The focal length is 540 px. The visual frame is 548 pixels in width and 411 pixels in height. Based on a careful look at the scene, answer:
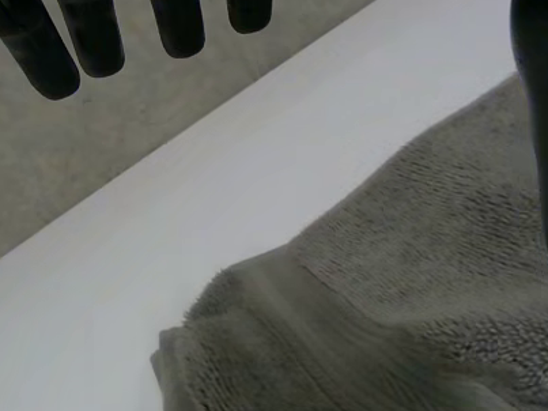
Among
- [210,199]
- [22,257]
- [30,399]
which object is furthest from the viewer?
[22,257]

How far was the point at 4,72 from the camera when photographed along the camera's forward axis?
602mm

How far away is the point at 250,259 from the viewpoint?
15.65 inches

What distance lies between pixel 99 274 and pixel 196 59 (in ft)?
1.046

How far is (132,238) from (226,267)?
0.152m

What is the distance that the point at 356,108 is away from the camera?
52.8 centimetres

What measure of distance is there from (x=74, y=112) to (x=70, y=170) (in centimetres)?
7.3

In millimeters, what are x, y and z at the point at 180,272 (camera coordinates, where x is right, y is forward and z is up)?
(-78, 443, -56)

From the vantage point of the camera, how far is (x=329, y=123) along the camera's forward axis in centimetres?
52.8

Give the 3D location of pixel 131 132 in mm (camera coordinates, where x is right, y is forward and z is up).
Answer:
(-182, 679, 93)

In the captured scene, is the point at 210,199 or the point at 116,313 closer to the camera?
the point at 116,313

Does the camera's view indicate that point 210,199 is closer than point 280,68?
Yes

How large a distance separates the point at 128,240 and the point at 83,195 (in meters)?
0.179

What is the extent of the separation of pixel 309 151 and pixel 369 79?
12.2 centimetres

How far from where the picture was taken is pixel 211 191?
1.744ft

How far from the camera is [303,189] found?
1.496ft

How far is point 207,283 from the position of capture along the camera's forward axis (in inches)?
16.10

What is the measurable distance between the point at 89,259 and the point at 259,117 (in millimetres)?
246

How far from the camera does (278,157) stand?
524mm

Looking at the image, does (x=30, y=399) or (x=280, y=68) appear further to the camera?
(x=280, y=68)

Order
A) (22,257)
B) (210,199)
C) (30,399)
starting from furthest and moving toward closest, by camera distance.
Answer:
(22,257)
(210,199)
(30,399)

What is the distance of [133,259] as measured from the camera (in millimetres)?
496

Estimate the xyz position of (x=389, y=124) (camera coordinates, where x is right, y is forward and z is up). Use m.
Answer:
(0.102, 0.475, 0.071)
